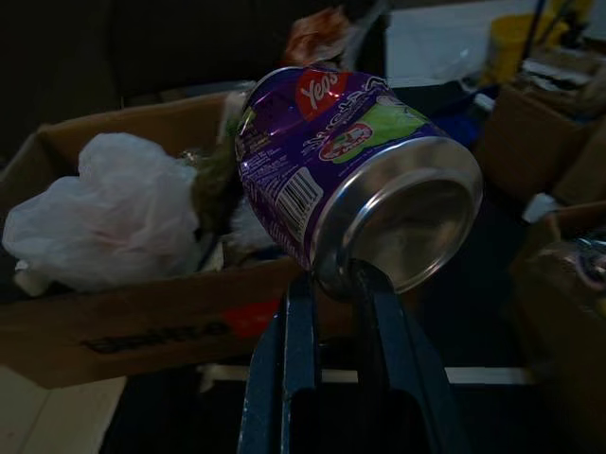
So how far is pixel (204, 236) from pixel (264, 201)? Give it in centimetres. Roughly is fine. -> 27 cm
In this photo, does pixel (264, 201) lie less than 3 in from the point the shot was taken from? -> no
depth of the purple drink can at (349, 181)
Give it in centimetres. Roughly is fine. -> 10 cm
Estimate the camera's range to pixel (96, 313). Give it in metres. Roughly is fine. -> 0.34 m
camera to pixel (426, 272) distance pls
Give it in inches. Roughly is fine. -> 5 in
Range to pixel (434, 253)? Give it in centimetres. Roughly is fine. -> 13 cm
